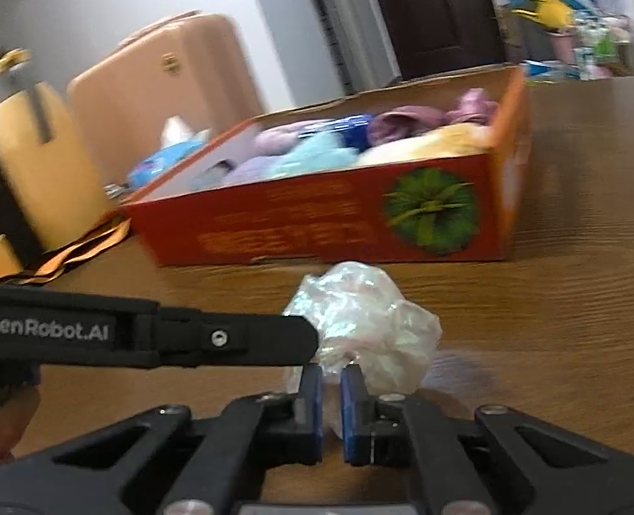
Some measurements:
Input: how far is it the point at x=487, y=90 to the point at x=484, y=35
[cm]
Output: 451.9
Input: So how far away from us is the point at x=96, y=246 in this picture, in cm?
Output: 58.2
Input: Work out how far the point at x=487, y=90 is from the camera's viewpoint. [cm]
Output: 40.9
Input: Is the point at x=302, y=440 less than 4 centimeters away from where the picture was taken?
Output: no
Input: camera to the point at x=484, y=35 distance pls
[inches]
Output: 163.0
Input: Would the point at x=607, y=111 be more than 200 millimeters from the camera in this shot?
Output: yes
